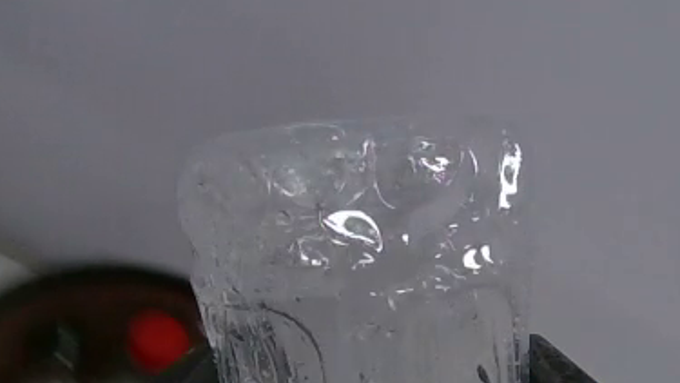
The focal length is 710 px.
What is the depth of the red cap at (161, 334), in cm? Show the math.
Real size ≈ 3.7 cm
Opposite edges: (129, 355), (181, 321)
Size in the image = √((181 - 129)² + (355 - 321)²) = 62 px
Distance = focal length · real size / size in the image = 710 · 3.7 / 62 = 42.4 cm
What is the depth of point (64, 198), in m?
0.621
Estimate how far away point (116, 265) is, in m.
0.438
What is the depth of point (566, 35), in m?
0.429
